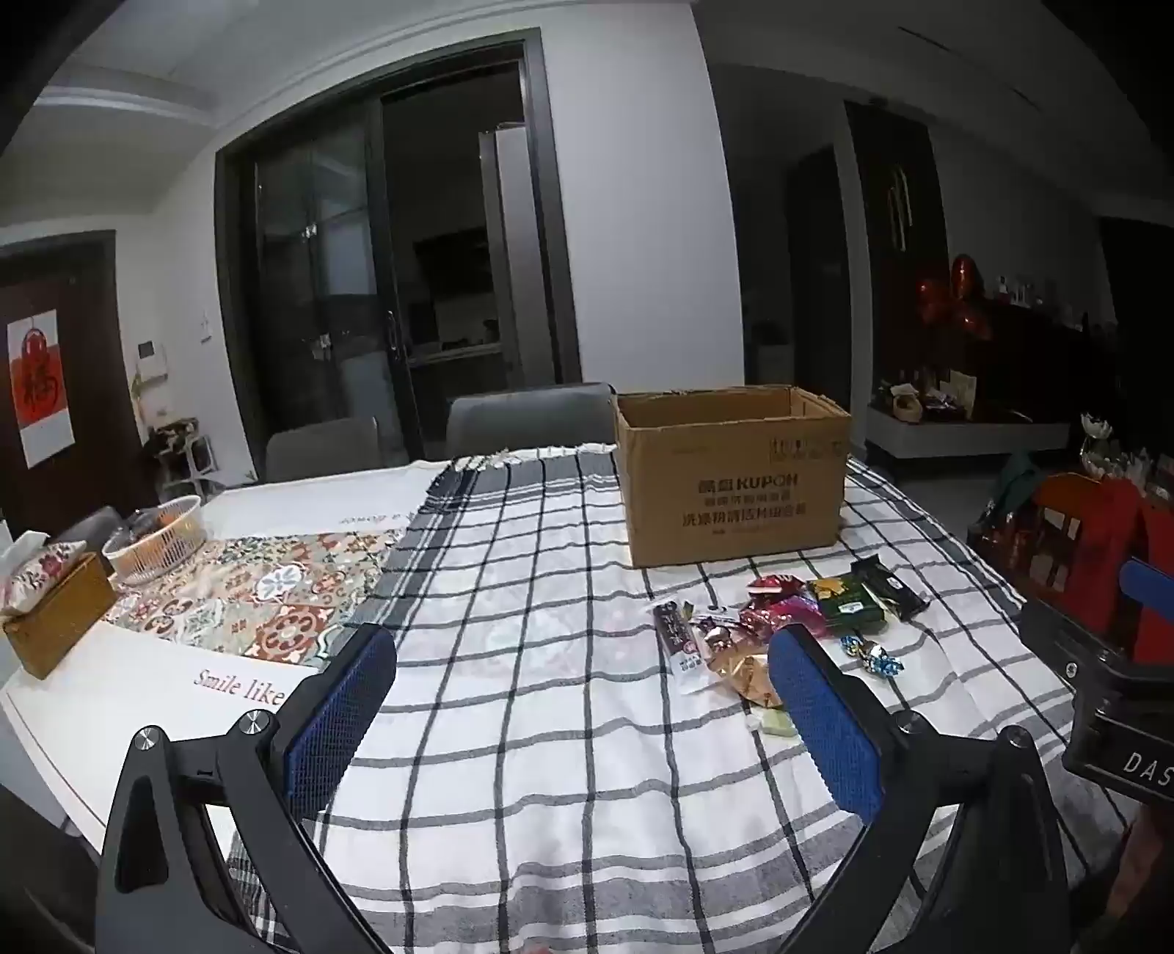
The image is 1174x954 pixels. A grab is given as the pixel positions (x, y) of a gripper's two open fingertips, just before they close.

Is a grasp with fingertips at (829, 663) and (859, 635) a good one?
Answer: No

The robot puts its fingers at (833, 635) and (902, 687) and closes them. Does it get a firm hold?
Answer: No

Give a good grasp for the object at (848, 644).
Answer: [[859, 689], [892, 651]]

